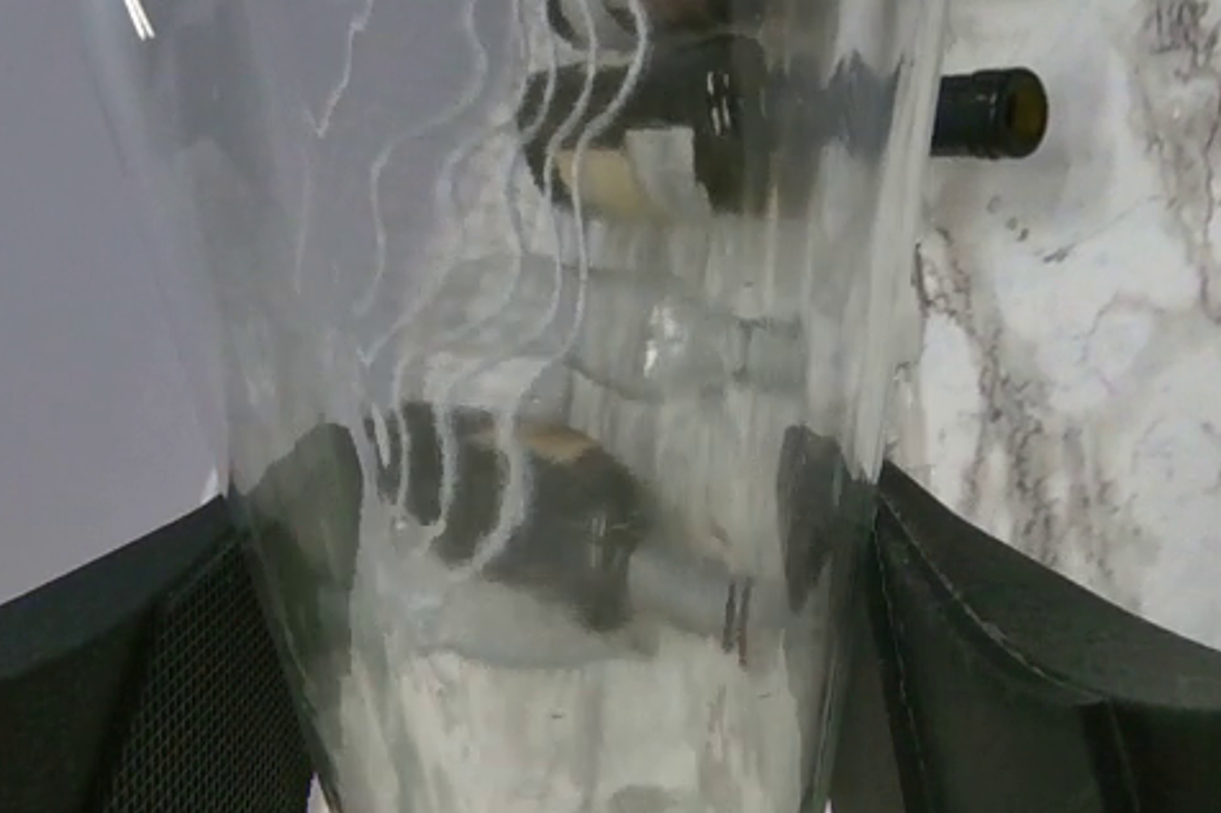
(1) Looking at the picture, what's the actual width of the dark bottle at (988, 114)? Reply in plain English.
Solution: 3.5 cm or so.
